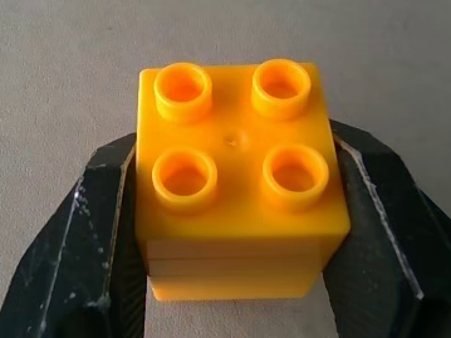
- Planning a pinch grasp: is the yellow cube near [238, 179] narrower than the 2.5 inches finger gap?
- Yep
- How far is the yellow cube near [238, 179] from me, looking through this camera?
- It's about 7.8 centimetres away.
